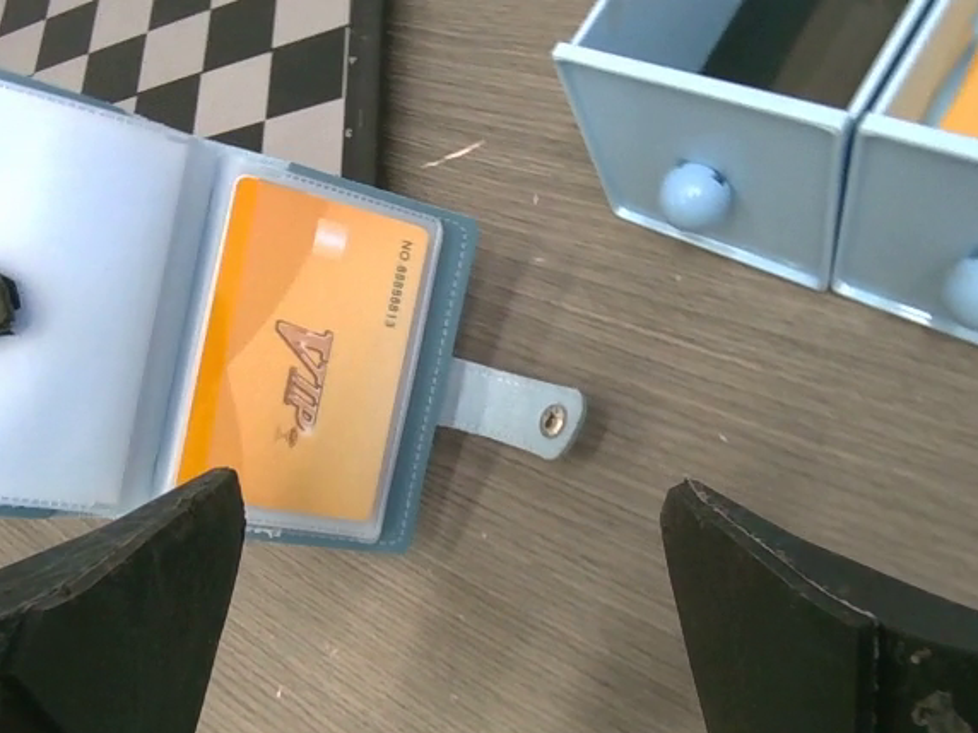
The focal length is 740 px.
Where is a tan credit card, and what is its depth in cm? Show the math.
Pixel: (308, 354)
Edges: (276, 512), (339, 202)
Size in pixels = √((339 − 276)² + (512 − 202)²) = 316 px
Actual size ≈ 8.4 cm
Depth = focal length × actual size / size in pixels = 740 × 8.4 / 316 = 19.7 cm
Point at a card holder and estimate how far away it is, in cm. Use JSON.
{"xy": [41, 426], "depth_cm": 17.2}
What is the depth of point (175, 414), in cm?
18.9
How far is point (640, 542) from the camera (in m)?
0.22
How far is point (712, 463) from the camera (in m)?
0.22
